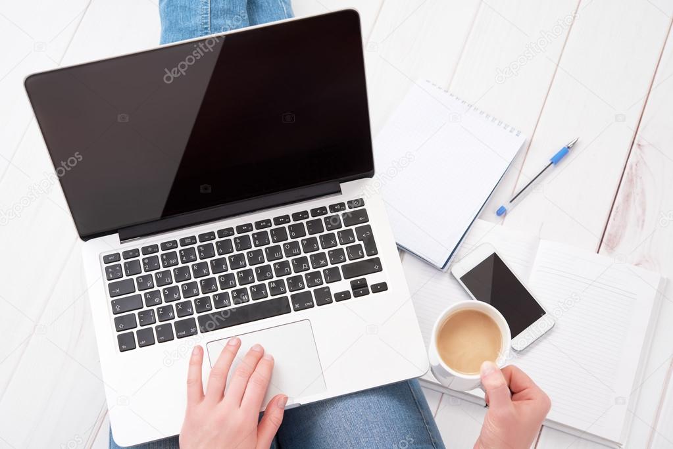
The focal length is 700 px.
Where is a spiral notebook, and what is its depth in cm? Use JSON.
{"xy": [439, 169], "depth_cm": 83.3}
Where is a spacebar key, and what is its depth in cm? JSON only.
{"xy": [243, 313], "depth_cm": 69.8}
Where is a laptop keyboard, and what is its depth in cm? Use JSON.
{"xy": [239, 273], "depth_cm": 70.4}
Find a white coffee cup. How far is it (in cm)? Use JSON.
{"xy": [456, 376], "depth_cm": 66.6}
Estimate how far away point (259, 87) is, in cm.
67.4
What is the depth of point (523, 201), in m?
0.837
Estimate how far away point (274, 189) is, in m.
0.715
